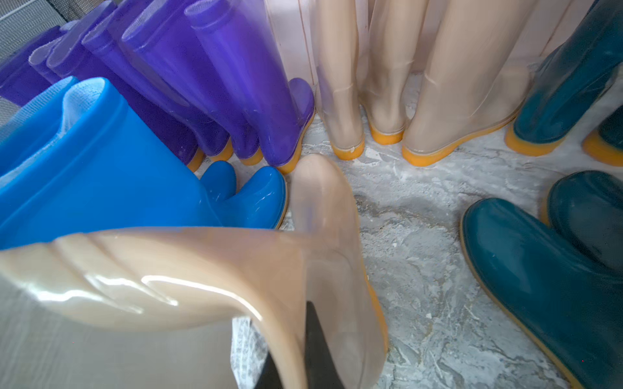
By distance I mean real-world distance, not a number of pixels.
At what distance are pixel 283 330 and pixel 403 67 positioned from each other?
30.9 centimetres

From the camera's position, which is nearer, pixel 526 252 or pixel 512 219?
pixel 526 252

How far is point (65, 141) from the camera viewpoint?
0.136 meters

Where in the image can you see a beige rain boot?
[208,269]

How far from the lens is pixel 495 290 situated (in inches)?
9.46

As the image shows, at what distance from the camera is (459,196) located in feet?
1.056

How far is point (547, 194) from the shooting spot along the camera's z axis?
0.280m

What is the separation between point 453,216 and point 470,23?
22.0 cm

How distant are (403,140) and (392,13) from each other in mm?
174

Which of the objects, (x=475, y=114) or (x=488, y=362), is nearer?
(x=488, y=362)

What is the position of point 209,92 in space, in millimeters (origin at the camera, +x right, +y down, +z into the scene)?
(-133, -139, 325)

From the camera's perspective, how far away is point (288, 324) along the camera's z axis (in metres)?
0.078

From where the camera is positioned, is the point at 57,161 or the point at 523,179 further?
the point at 523,179

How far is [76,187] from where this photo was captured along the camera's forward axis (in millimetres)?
144

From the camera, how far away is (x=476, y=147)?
0.356 m

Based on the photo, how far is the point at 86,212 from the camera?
152 millimetres

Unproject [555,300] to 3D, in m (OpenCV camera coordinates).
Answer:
(0.236, 0.093, 0.200)

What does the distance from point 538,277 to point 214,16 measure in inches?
15.58
